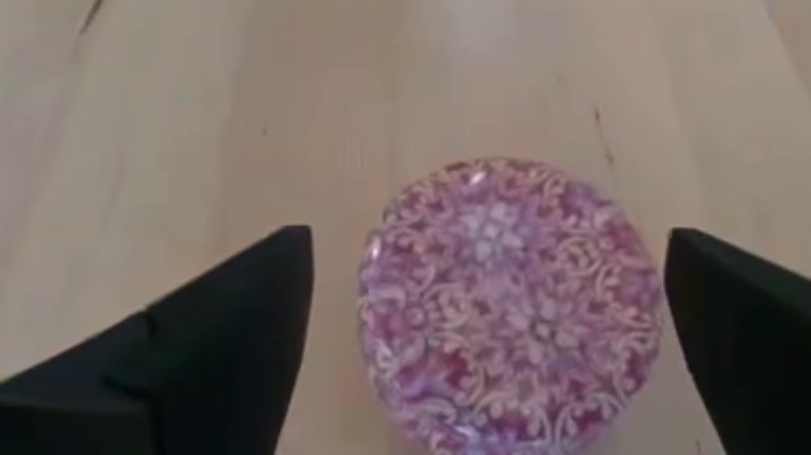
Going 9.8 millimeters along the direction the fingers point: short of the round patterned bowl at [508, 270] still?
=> yes
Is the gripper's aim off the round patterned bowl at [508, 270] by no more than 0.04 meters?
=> yes
